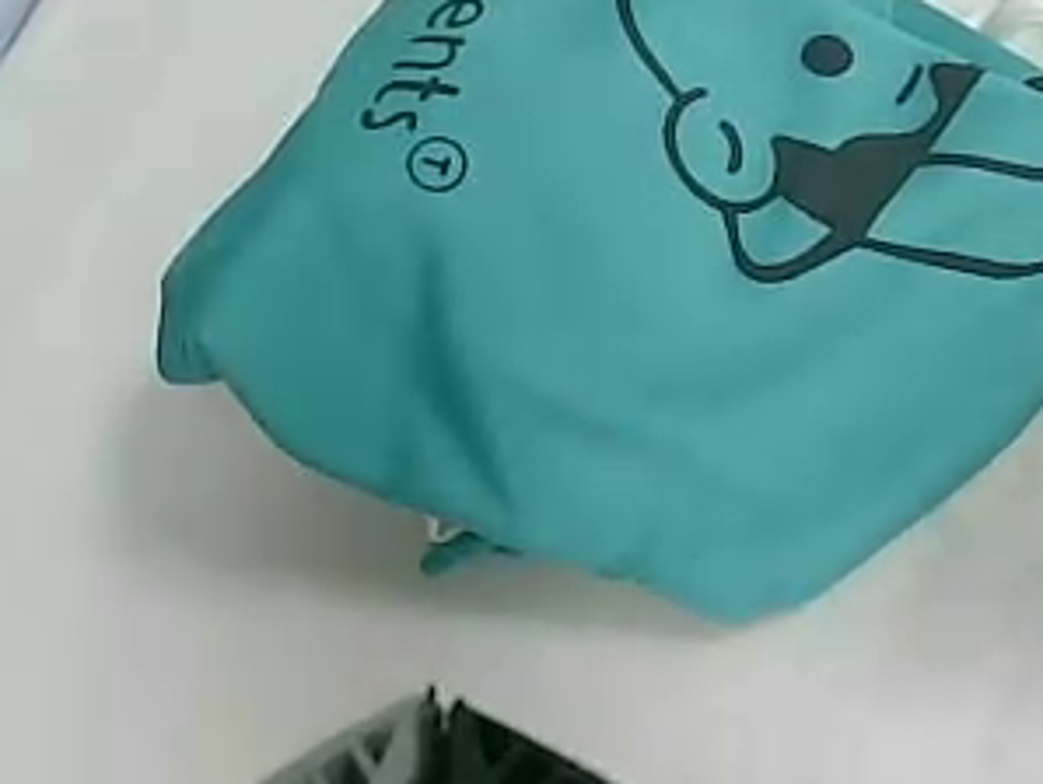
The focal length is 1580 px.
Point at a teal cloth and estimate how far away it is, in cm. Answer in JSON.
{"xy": [666, 253], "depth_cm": 30.8}
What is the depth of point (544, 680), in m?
0.329
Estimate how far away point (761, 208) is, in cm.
31.0
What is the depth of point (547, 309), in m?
0.305
